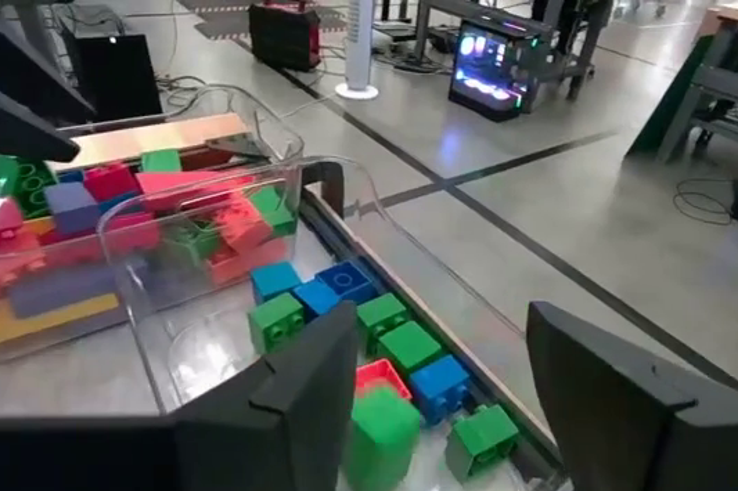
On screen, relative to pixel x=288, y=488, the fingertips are higher.
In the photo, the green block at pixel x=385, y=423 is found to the left of the gripper.
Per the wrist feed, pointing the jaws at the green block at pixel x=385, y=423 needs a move down.
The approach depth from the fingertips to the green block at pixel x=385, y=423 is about 8.3 centimeters.
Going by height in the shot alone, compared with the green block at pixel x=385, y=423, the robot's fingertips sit higher.
